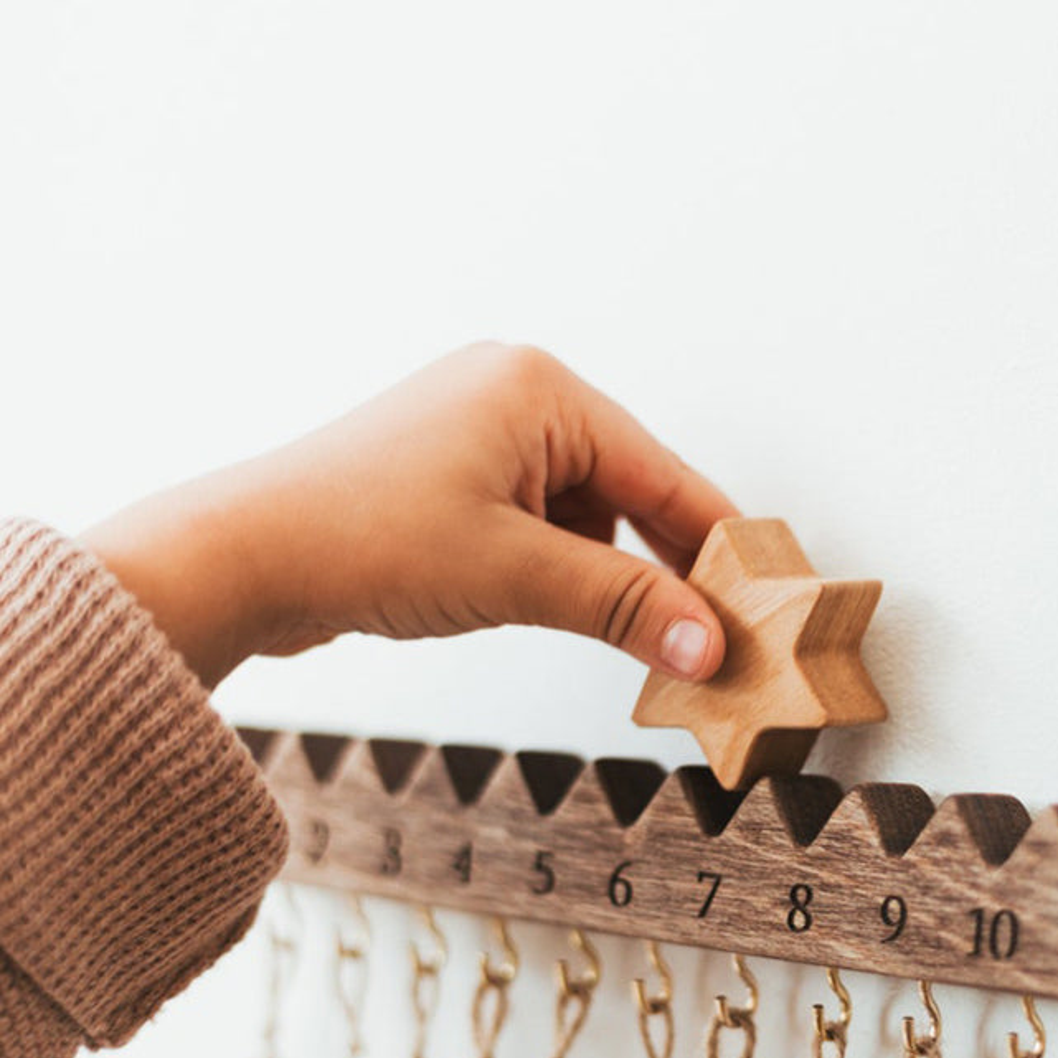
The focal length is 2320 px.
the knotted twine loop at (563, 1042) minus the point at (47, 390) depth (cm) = -13.3
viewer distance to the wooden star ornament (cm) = 48.0
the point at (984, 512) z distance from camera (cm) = 47.9
